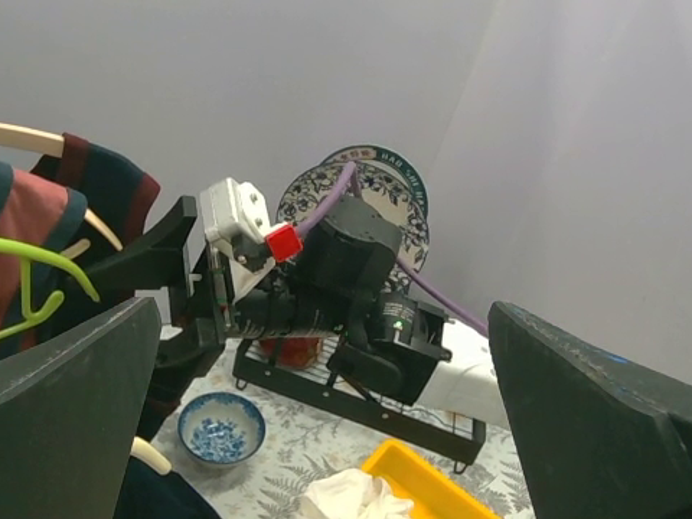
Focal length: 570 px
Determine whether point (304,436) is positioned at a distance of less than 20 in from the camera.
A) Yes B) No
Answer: B) No
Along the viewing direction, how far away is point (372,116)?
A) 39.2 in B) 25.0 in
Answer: A) 39.2 in
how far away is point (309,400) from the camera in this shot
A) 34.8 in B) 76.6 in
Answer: A) 34.8 in
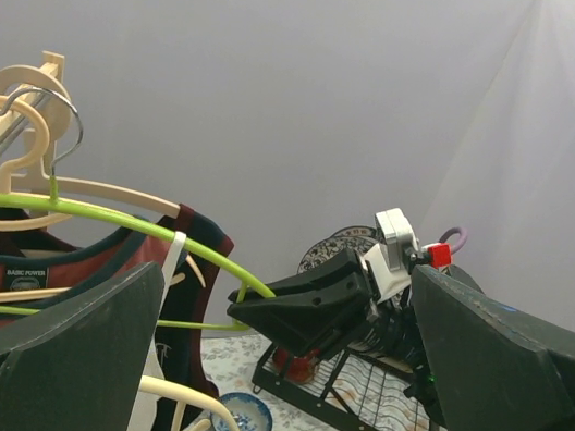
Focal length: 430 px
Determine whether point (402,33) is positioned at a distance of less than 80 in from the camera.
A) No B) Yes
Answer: B) Yes
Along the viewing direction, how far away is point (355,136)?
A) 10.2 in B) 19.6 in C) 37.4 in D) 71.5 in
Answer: C) 37.4 in
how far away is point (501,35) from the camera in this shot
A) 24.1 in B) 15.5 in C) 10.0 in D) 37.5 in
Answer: D) 37.5 in
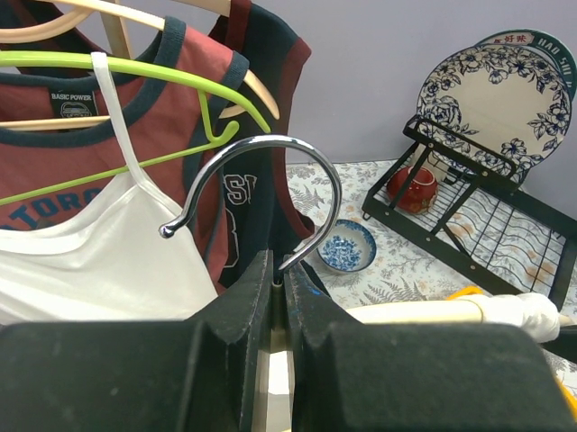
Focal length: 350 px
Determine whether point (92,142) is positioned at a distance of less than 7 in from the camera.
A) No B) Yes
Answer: A) No
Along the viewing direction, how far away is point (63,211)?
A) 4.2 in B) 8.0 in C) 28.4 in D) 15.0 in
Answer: D) 15.0 in
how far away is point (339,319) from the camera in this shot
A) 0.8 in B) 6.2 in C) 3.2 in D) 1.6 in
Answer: C) 3.2 in
